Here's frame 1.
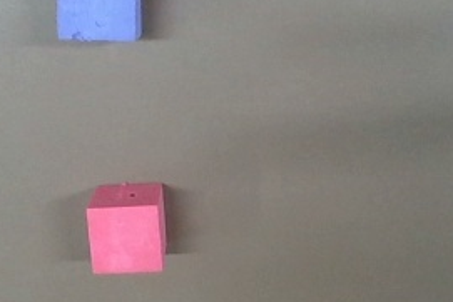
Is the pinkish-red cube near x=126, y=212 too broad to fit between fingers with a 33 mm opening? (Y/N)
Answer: Y
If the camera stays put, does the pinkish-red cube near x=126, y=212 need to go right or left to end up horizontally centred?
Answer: right
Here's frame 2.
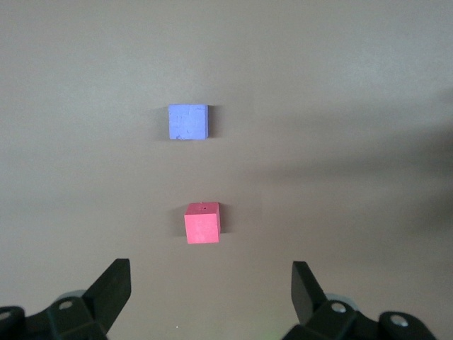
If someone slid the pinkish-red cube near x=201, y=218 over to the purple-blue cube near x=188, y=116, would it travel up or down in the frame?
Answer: up
